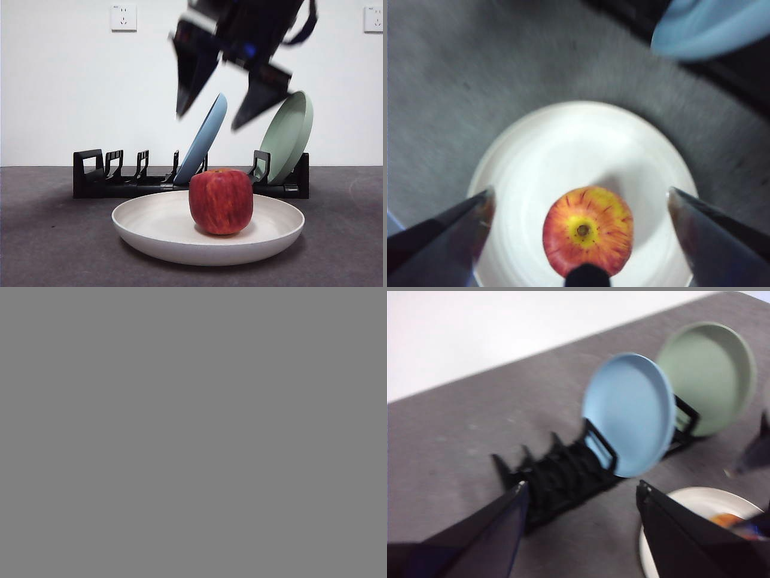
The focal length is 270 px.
Q: The apple at (588, 238) — how much sideways and how much up or down to line up? Round it.
A: 0 cm right and 6 cm down, then it's aligned.
Q: How far must I push the gripper forward so the fingertips line up with the apple at (588, 238)? Round it.
A: Approx. 3 cm.
